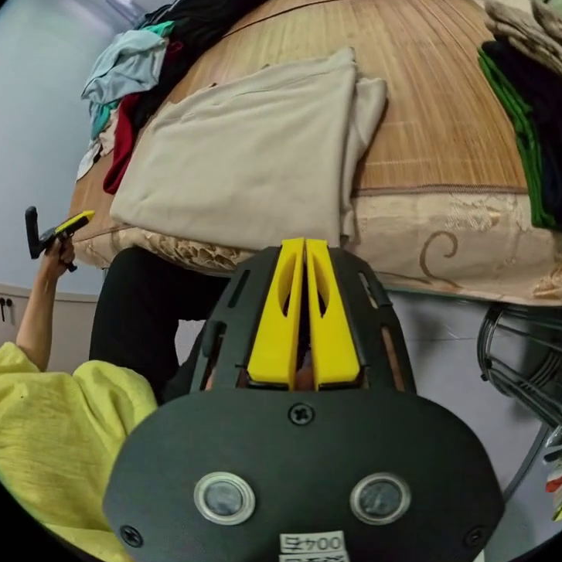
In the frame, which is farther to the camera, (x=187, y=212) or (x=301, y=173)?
(x=187, y=212)

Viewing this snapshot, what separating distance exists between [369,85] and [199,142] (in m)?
0.372

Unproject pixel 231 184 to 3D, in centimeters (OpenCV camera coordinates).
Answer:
(-8.6, -15.7, 33.3)

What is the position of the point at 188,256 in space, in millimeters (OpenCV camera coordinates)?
(-223, -54, 494)

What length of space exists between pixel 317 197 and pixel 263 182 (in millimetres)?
93

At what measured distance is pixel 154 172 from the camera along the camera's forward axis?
0.468 metres

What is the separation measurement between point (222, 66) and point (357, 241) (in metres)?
0.751

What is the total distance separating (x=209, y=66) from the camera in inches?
20.43

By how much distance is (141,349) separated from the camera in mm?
492

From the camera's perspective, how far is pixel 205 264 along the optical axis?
505 mm

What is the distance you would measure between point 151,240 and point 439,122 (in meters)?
0.685

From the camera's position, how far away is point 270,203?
300 mm

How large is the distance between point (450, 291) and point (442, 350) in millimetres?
620

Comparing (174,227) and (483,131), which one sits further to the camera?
(174,227)

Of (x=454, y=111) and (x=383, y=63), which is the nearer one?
(x=454, y=111)

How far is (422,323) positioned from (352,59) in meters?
0.952

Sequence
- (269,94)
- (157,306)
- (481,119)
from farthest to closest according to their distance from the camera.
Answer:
1. (157,306)
2. (269,94)
3. (481,119)

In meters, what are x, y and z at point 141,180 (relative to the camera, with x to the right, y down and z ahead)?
(-0.398, -0.260, 0.494)

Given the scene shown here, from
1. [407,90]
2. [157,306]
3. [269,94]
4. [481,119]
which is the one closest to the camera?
[481,119]

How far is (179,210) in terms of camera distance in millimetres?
396

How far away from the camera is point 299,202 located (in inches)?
10.98

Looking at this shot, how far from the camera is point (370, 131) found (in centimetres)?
25.9

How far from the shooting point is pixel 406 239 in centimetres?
26.6
